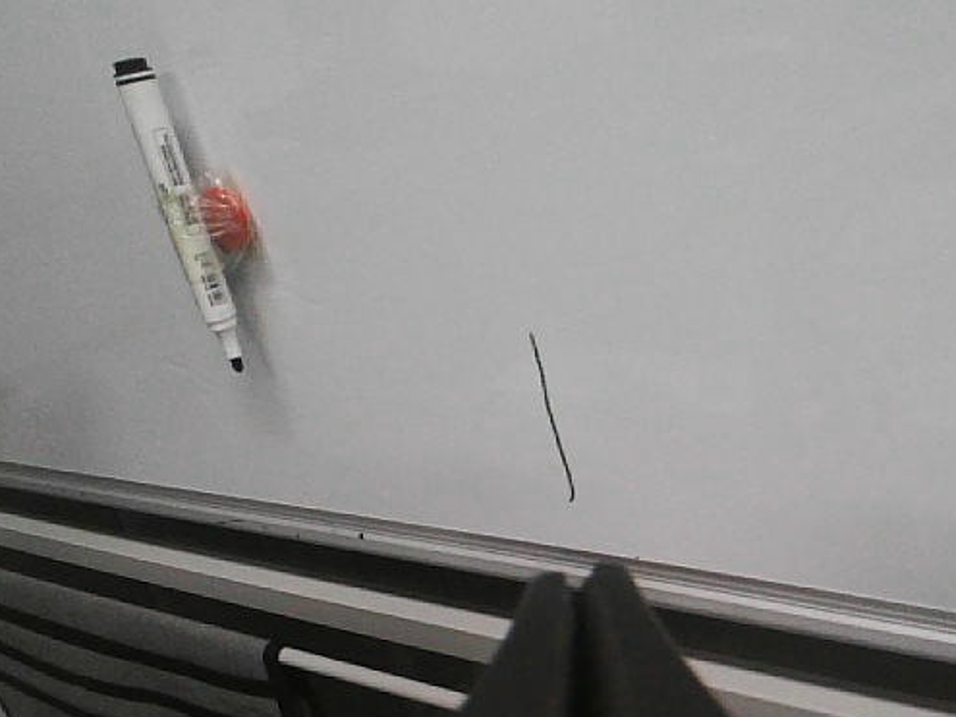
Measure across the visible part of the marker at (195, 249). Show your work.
Physical size ≈ 13.7 cm
Endpoints: (128, 60), (239, 371)
Size in pixels = √((239 - 128)² + (371 - 60)²) = 330 px
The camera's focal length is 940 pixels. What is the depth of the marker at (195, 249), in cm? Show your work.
Depth = focal length × physical size / size in pixels = 940 × 13.7 / 330 = 39.0 cm
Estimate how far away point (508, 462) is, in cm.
40.2
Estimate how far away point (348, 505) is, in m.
0.468
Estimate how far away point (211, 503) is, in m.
0.532
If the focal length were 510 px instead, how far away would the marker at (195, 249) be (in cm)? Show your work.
Depth = focal length × physical size / size in pixels = 510 × 13.7 / 330 = 21.2 cm
